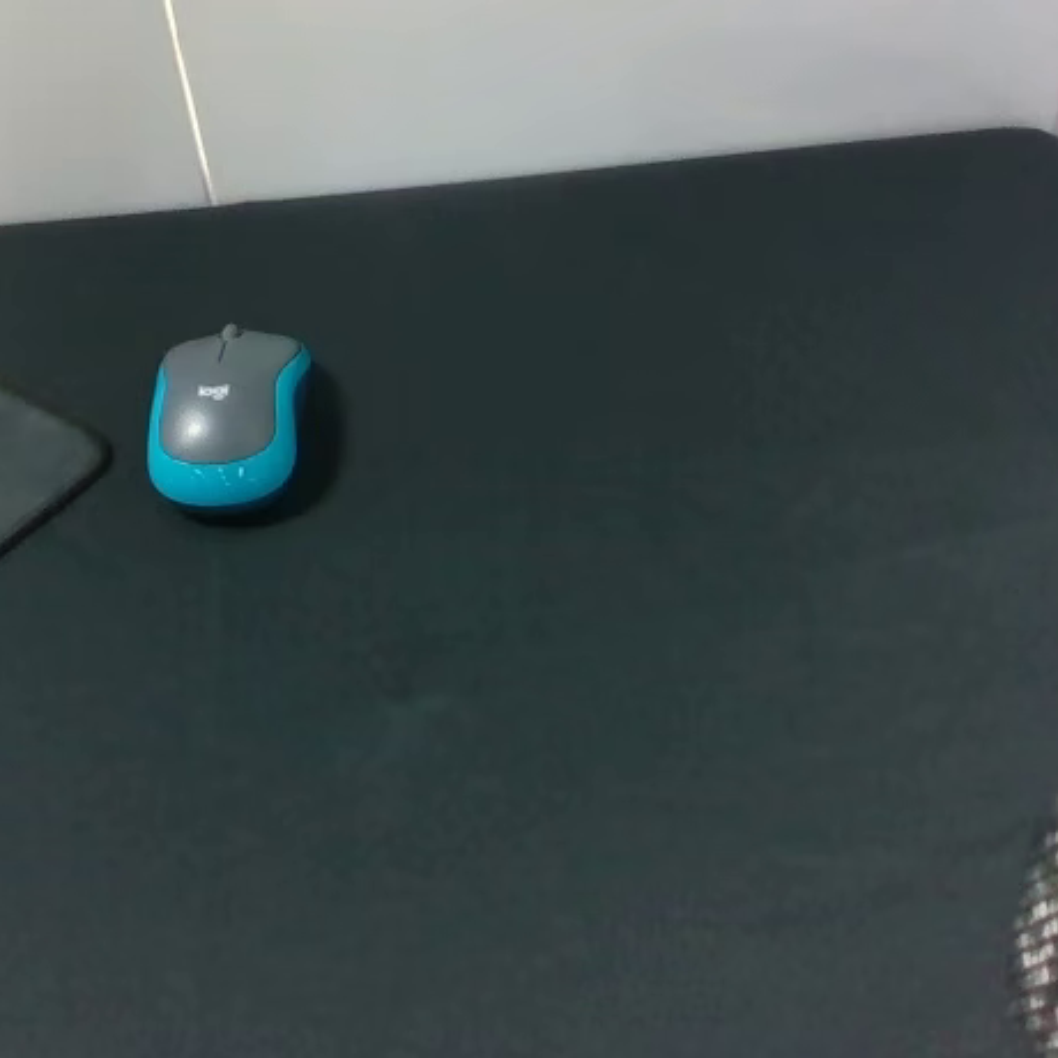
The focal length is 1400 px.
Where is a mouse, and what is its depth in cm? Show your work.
Pixel: (228, 389)
Endpoints: (153, 408), (297, 428)
Apparent span = √((297 − 153)² + (428 − 408)²) = 145 px
Real span ≈ 5.4 cm
Depth = focal length × real span ÷ apparent span = 1400 × 5.4 ÷ 145 = 52.1 cm
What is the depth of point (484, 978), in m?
0.379
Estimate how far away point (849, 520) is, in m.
0.484
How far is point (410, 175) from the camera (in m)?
0.647
